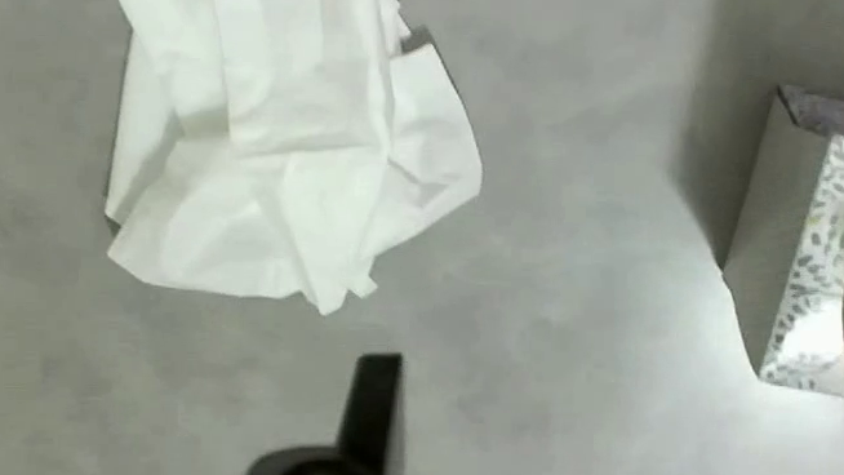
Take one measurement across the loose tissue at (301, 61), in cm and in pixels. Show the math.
Real span ≈ 18.3 cm
Edge pixels: (125, 68), (439, 57)
Span in the image = √((439 − 125)² + (68 − 57)²) = 314 px
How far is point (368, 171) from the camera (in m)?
0.485
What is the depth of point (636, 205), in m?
0.533
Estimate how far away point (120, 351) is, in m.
0.616
